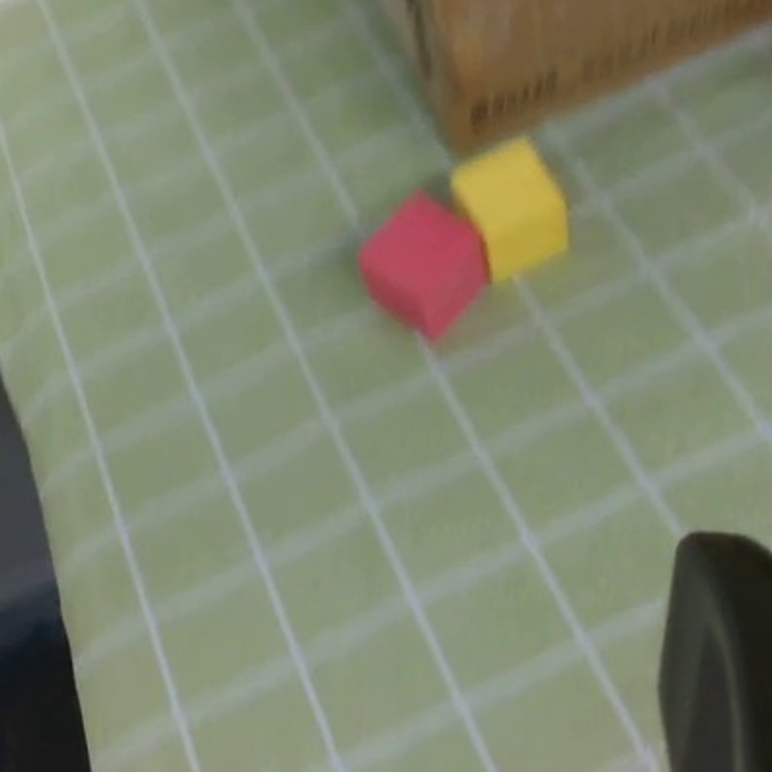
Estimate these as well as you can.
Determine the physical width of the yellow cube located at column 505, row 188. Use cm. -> 3.5
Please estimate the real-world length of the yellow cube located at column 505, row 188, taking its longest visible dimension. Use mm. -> 50
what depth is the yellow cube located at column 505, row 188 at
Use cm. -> 47.7
